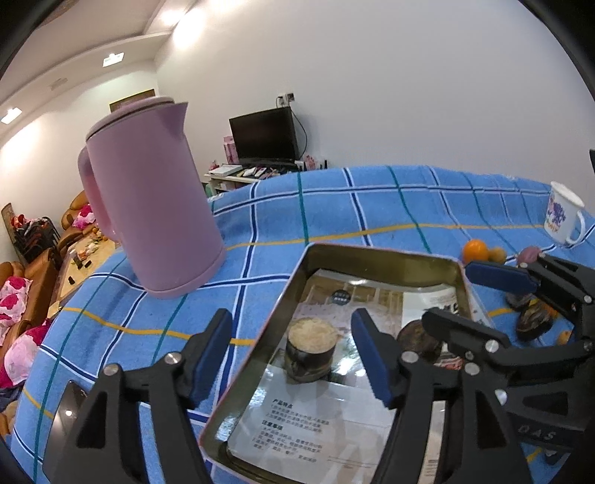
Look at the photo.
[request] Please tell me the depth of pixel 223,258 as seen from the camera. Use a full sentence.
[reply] Pixel 223,258 is at a depth of 30.2 cm.
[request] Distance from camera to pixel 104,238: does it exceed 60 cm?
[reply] Yes
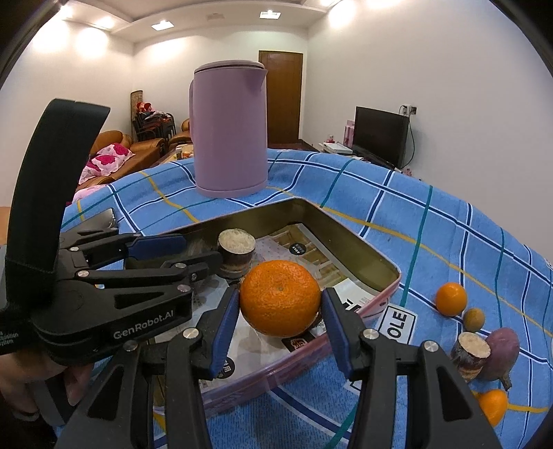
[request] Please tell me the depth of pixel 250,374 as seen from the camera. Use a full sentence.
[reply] Pixel 250,374 is at a depth of 9.0 cm.
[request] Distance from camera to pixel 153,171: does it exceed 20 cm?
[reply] Yes
